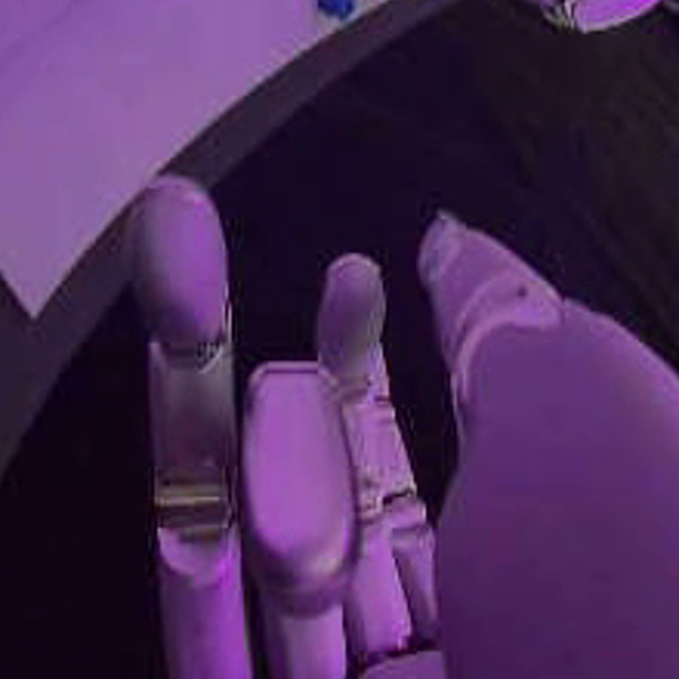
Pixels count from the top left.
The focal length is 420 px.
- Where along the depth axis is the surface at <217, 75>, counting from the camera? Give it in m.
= 0.233
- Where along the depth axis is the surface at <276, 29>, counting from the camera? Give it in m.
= 0.249
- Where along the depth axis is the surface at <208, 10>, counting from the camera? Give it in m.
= 0.191
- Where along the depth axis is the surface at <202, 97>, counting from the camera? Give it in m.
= 0.233
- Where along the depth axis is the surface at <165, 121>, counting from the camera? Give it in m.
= 0.218
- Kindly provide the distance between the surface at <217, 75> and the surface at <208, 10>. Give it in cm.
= 4.3
